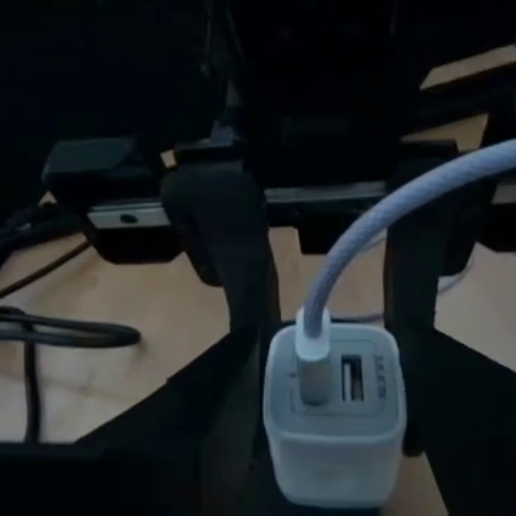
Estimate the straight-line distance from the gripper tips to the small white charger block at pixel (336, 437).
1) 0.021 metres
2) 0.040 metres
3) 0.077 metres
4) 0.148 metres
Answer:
1) 0.021 metres
